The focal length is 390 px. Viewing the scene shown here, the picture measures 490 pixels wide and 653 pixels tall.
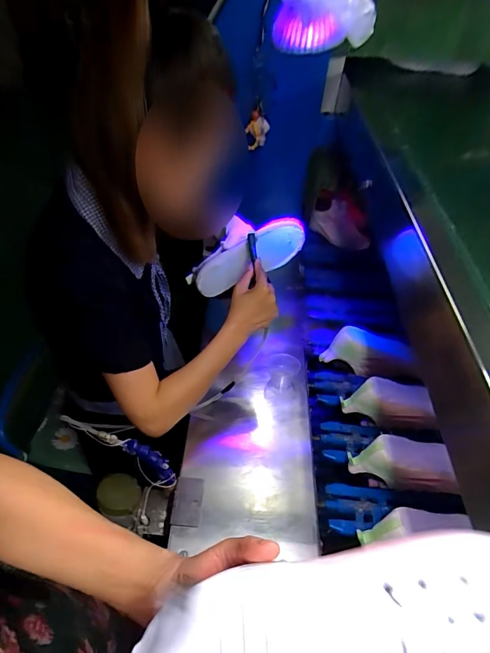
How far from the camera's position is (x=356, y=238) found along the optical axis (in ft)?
4.385

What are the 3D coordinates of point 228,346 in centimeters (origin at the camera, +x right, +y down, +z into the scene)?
(-3.0, 4.3, 65.5)

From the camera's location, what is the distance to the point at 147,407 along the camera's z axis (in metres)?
0.589

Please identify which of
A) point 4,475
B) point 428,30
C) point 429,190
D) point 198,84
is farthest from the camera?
point 429,190

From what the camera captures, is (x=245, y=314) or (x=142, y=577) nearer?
(x=142, y=577)

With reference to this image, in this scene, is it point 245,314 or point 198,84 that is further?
point 245,314

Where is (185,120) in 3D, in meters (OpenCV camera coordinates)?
(-0.091, -0.281, 0.629)

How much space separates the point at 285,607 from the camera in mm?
206

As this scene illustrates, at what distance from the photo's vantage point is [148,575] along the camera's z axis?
0.855 feet

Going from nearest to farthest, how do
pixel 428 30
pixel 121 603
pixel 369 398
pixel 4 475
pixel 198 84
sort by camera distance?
pixel 121 603 < pixel 4 475 < pixel 198 84 < pixel 369 398 < pixel 428 30

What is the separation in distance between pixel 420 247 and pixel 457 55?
569 mm

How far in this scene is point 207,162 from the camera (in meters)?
0.676

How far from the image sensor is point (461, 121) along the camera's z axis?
44.36 inches

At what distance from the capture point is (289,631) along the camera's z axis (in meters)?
0.198

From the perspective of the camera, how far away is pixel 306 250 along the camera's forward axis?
1.361 m

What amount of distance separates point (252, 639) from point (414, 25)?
1188 mm

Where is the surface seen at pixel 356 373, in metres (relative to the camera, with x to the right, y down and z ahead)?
(0.246, 0.119, 0.884)

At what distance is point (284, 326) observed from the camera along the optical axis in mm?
1032

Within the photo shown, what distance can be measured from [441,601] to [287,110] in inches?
44.24

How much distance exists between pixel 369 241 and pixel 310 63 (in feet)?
1.667

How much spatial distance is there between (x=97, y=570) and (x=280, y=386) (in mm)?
554

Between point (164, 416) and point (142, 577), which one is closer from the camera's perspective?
point (142, 577)

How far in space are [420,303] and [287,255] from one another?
29.0cm
